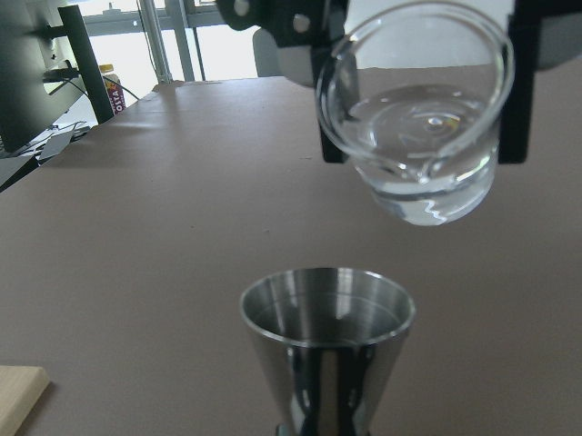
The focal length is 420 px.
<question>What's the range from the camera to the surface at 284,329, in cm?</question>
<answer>13.2</answer>
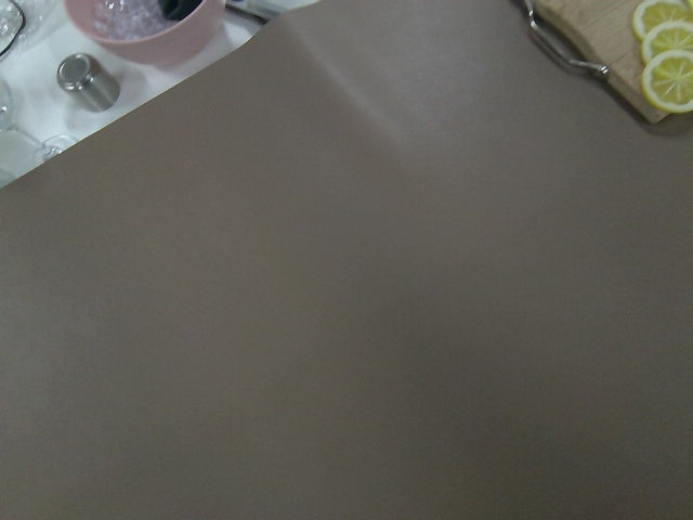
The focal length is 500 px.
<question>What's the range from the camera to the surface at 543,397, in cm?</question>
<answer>39.5</answer>
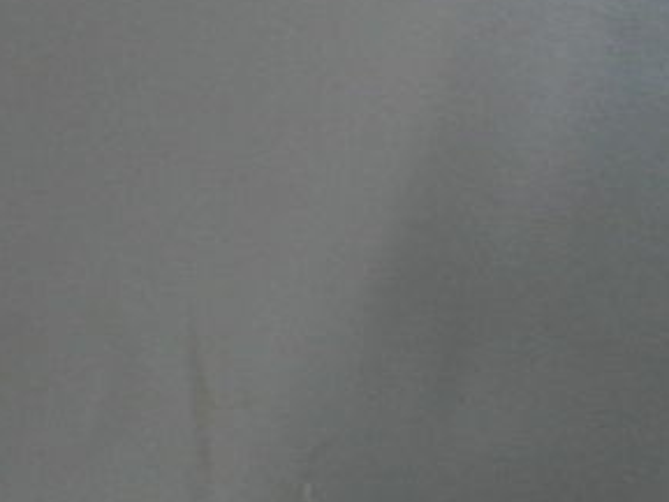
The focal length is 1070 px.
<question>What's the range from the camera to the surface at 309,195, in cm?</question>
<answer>34.2</answer>
